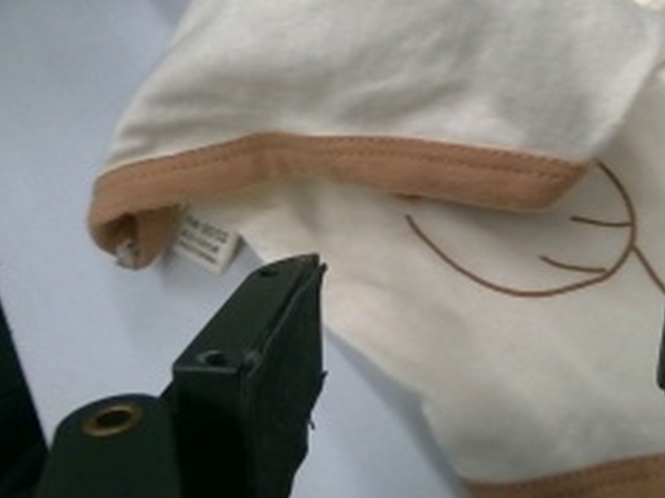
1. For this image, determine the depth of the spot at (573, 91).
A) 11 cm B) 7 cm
A)
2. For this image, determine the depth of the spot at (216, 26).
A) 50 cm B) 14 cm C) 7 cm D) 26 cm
B)
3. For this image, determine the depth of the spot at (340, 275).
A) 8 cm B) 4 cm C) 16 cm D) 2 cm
C)
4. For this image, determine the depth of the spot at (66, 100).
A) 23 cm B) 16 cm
A)
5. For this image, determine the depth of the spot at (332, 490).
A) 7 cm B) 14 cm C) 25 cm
B)
